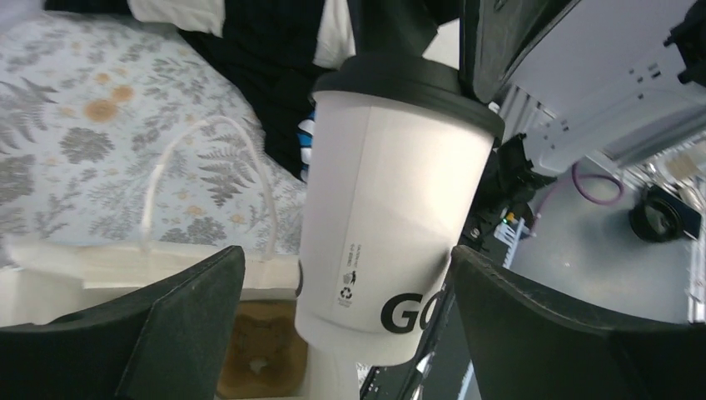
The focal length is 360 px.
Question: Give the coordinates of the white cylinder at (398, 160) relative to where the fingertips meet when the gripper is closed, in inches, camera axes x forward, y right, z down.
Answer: -0.7, 0.7, -1.4

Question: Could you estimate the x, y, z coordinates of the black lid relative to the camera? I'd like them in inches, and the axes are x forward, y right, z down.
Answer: 5.1, 0.8, -1.8

